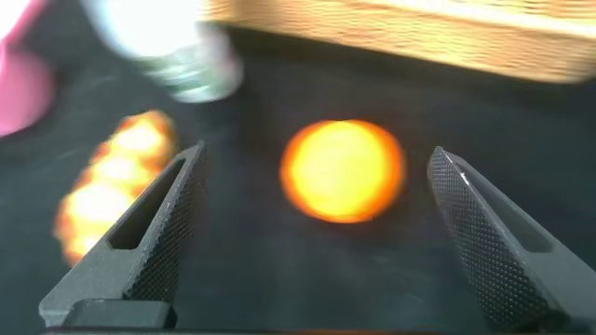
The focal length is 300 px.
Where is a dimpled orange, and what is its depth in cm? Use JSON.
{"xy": [342, 172], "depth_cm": 18.6}
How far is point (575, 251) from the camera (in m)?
0.24
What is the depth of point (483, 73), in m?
0.26
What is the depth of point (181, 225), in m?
0.09
